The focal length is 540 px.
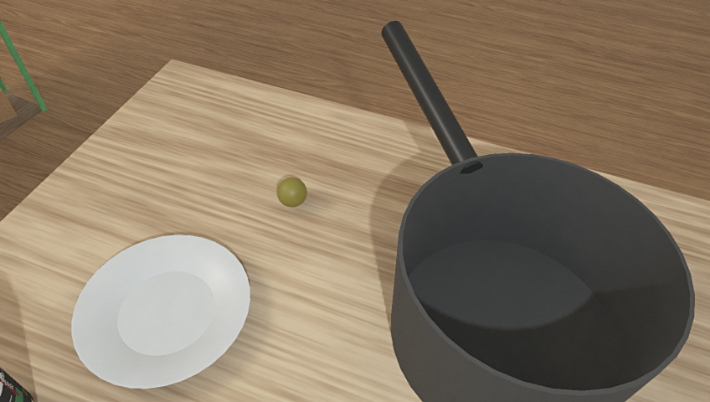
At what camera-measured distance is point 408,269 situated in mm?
477

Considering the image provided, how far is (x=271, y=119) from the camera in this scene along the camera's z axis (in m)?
0.634

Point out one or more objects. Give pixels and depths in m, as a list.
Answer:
- plate (161, 311): 0.461 m
- pot (528, 275): 0.494 m
- ball (291, 192): 0.524 m

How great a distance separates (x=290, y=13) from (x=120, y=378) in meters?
1.764

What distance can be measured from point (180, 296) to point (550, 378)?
31.8 cm

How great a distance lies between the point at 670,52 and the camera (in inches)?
73.17

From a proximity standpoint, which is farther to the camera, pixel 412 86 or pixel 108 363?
pixel 412 86

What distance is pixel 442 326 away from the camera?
458 mm

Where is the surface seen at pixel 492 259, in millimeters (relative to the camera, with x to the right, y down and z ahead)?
(129, 55, 505)

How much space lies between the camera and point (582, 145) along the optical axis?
1.540m

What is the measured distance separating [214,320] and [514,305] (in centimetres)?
26.0

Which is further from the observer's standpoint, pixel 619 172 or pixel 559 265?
pixel 619 172

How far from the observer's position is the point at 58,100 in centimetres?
162.3

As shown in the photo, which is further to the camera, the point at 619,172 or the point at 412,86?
the point at 619,172

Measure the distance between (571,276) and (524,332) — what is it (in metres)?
0.079

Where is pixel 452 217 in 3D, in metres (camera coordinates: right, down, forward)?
(0.087, 0.015, 0.479)

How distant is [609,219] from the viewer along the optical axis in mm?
436

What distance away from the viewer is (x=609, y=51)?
1.854 metres
